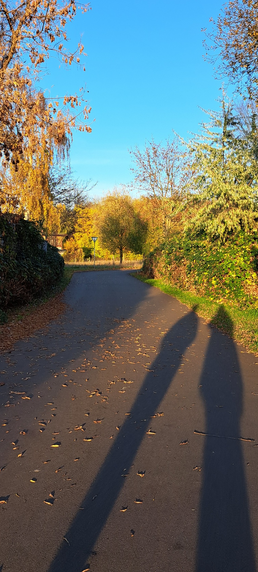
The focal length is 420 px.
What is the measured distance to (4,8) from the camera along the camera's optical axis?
10720 millimetres

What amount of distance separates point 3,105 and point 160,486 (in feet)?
34.3

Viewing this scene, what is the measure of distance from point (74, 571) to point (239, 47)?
413 inches

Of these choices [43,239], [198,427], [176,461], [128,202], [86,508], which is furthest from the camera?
[128,202]

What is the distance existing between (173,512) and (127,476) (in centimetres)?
61

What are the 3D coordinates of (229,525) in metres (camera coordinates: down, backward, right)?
(1.66, -3.06, 0.70)

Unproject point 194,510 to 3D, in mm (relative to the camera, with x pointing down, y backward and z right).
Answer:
(1646, -3232, 485)

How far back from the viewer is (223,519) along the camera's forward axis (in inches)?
123

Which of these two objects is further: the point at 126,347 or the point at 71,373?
the point at 126,347

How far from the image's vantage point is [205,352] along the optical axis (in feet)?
26.3

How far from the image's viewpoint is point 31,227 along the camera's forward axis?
50.5 ft

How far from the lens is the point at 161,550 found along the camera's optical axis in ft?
9.22

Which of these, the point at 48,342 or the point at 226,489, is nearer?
the point at 226,489

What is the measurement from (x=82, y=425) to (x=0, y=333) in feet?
17.1

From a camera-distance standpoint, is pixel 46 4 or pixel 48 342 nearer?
pixel 48 342

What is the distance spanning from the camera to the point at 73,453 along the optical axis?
4133 millimetres

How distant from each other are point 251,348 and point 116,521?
19.0 feet

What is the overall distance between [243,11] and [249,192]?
267 inches

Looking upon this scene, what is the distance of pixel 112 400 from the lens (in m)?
5.58

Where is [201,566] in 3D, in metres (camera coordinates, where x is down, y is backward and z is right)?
(1.68, -2.68, 0.44)

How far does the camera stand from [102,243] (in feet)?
179

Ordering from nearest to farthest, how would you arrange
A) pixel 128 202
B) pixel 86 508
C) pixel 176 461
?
pixel 86 508 < pixel 176 461 < pixel 128 202

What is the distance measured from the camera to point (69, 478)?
3.68 meters
